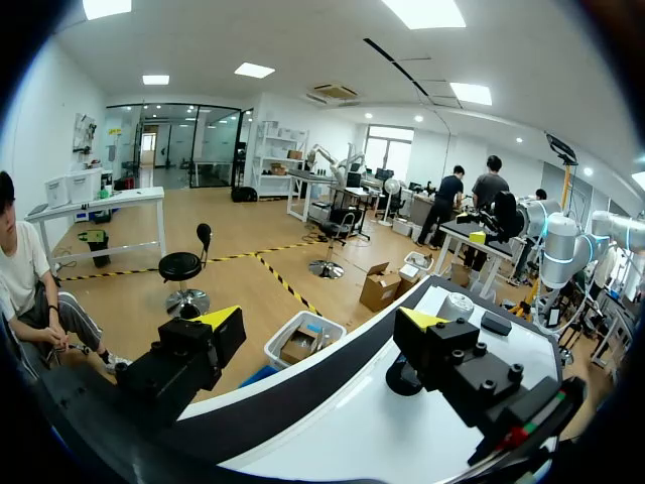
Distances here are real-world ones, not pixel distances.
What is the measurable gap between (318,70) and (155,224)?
3677mm

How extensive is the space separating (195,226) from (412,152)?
5.319 m

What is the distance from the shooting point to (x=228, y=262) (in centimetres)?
204.7

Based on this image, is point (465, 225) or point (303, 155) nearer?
point (465, 225)

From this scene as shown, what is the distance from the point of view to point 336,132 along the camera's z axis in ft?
18.162

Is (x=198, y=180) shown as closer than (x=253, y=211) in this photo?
No

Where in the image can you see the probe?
[456, 306]

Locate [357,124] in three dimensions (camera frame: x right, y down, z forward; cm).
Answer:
(106.2, -333.5, 573.4)

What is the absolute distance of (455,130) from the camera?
12.464 feet

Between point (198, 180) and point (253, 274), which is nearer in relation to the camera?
point (253, 274)

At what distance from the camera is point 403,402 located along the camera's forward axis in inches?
10.27

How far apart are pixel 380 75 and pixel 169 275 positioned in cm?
371.3

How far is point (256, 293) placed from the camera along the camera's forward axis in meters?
1.687

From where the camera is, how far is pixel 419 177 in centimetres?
502.1

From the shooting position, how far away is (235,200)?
172.25 inches

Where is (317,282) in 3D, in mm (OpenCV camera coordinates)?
(-38, 452, 2003)

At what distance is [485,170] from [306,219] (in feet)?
13.615

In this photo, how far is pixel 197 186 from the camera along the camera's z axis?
5.251 meters
